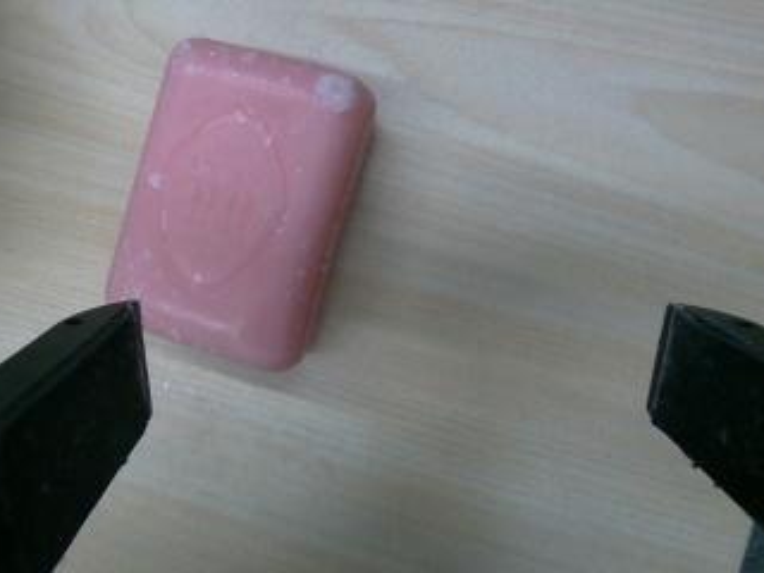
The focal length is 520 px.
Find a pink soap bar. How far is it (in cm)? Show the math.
Pixel: (263, 115)
Edges: (200, 347), (280, 57)
Size in the image = √((280 − 200)² + (347 − 57)²) = 301 px
Real size ≈ 7.4 cm
Distance from the camera = focal length × real size / size in the image = 520 × 7.4 / 301 = 12.8 cm
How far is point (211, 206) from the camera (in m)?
0.13
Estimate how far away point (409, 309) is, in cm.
15.0
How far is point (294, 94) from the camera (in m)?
0.12
